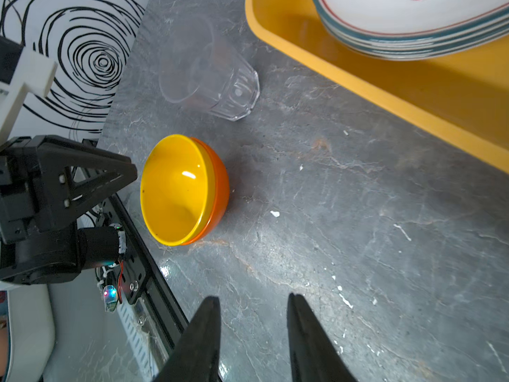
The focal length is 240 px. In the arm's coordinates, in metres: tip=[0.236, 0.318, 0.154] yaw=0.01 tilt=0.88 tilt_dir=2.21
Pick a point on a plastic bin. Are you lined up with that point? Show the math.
Plastic bin: at (503, 98)
Where the gripper would land if lowered straight down: (342, 260)
Error right in the image ~ 0.116 m
Error up in the image ~ 0.107 m
Image right, in the arm's axes = (cos(yaw), sin(yaw)) = (cos(0.01), sin(0.01)) = (1.000, 0.010)
Image up, in the arm's axes = (-sin(yaw), cos(yaw)) = (-0.010, 1.000)
Move = error right * image right + error up * image up = 0.116 * (1.000, 0.010) + 0.107 * (-0.010, 1.000) = (0.115, 0.108) m
Goal = tip + move = (0.236, 0.318) + (0.115, 0.108) = (0.351, 0.426) m
Length of the move = sqrt(0.115**2 + 0.108**2) = 0.158 m
Lined up (within 0.02 m)? 0.158 >= 0.02, so no
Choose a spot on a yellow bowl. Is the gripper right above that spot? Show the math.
Yellow bowl: at (179, 174)
Where the gripper would land if lowered straight down: (342, 260)
Error right in the image ~ -0.184 m
Error up in the image ~ 0.089 m
Image right, in the arm's axes = (cos(yaw), sin(yaw)) = (cos(0.01), sin(0.01)) = (1.000, 0.010)
Image up, in the arm's axes = (-sin(yaw), cos(yaw)) = (-0.010, 1.000)
Move = error right * image right + error up * image up = -0.184 * (1.000, 0.010) + 0.089 * (-0.010, 1.000) = (-0.185, 0.087) m
Goal = tip + move = (0.236, 0.318) + (-0.185, 0.087) = (0.051, 0.405) m
Length of the move = sqrt((-0.185)**2 + 0.087**2) = 0.204 m
Lined up (within 0.02 m)? 0.204 >= 0.02, so no
